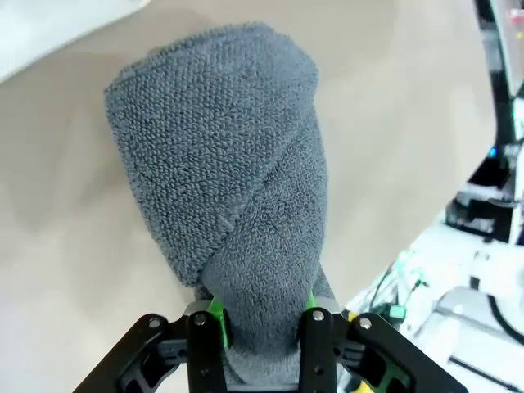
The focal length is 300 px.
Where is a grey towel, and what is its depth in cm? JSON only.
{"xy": [230, 188], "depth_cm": 10.2}
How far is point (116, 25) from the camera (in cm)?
15.3
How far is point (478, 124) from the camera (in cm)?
46.5
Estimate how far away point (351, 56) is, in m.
0.26
